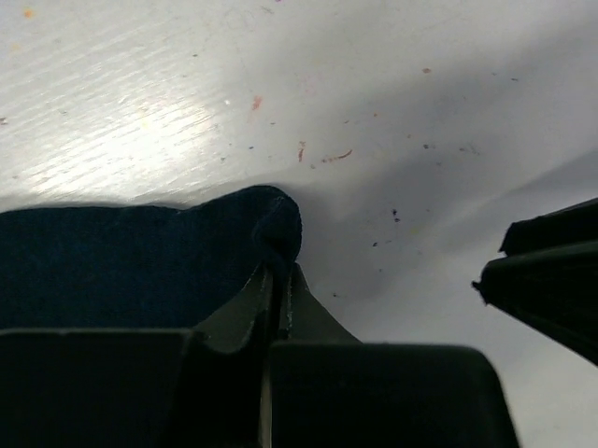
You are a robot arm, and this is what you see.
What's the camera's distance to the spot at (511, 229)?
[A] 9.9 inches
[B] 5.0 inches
[B] 5.0 inches
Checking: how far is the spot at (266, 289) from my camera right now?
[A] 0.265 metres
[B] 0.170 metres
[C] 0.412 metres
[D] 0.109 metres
[D] 0.109 metres
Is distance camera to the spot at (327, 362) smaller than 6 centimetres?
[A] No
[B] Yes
[B] Yes
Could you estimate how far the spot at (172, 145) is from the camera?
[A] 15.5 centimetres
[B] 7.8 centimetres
[A] 15.5 centimetres
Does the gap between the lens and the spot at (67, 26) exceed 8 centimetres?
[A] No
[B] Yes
[B] Yes
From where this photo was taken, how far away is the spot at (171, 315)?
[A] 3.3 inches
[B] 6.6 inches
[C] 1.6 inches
[B] 6.6 inches
